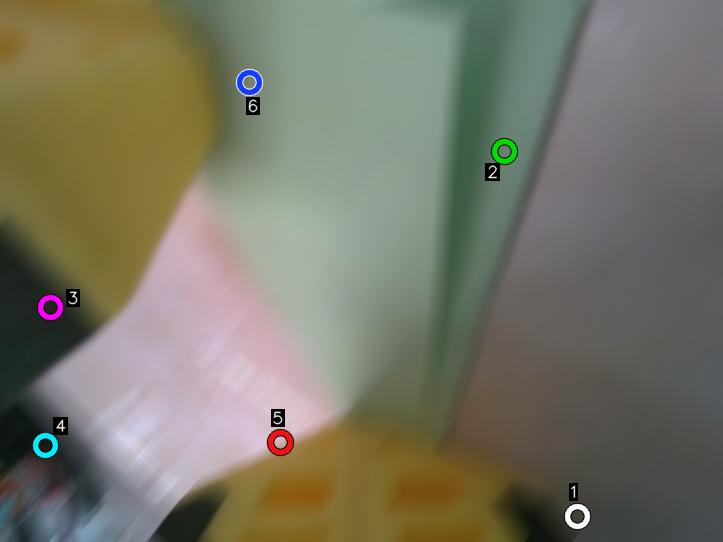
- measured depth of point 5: 11 cm.
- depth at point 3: 5 cm.
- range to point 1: 7 cm.
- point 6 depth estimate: 7 cm.
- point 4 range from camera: 29 cm.
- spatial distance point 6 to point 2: 4 cm.
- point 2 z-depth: 5 cm.
